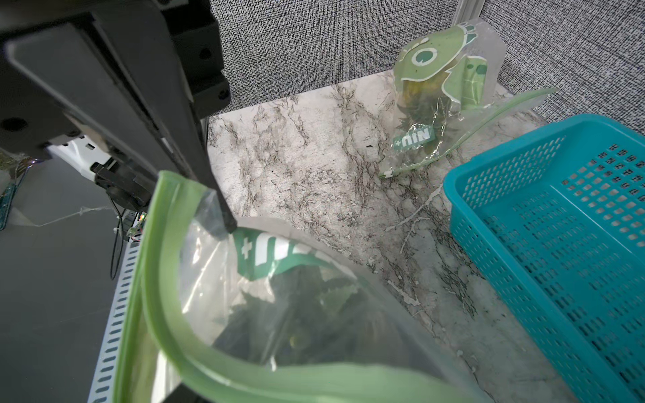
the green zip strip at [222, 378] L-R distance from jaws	left: 0.024 metres
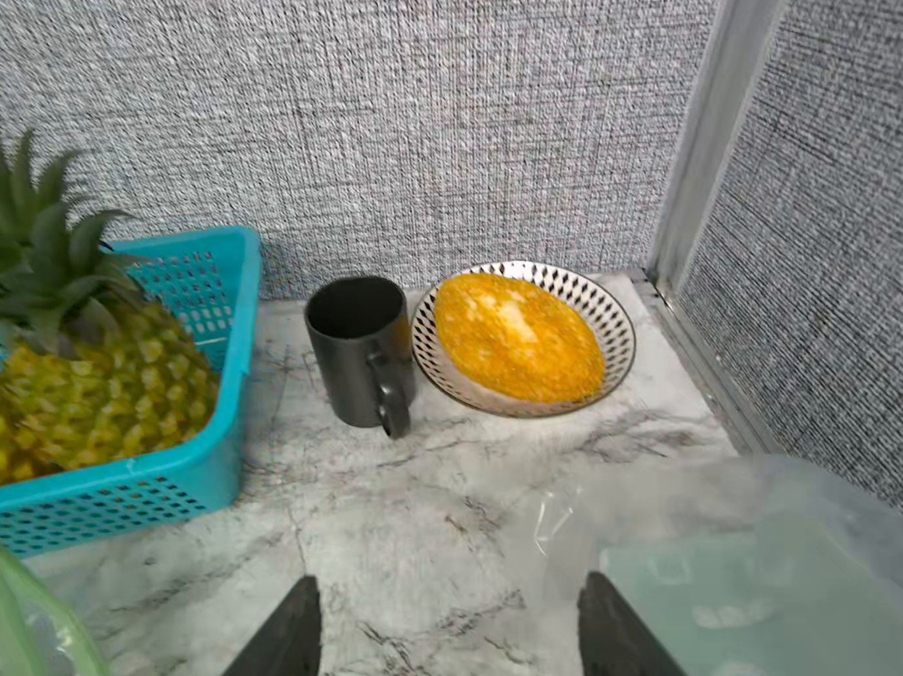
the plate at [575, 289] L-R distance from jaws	right: 0.129 metres
